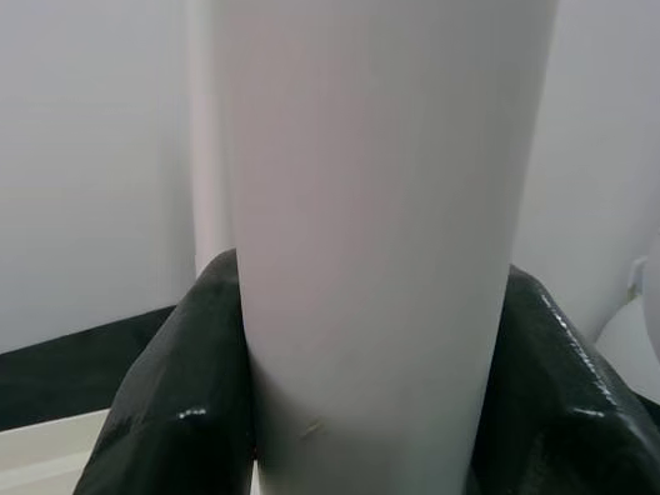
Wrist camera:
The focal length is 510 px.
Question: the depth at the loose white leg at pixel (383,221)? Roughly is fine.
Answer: Estimated at 0.05 meters.

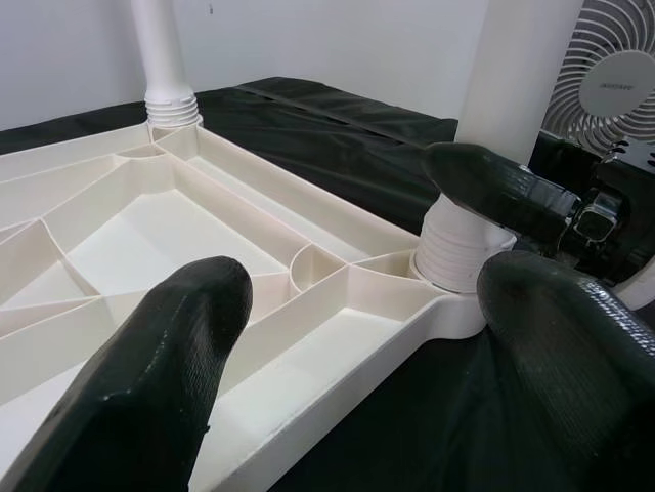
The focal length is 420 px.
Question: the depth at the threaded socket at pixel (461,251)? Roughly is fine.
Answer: Estimated at 0.21 meters.

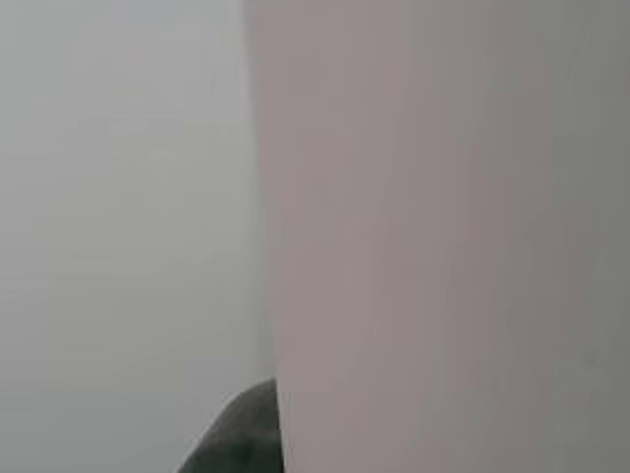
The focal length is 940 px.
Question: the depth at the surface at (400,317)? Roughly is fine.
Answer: Estimated at 0.05 meters.

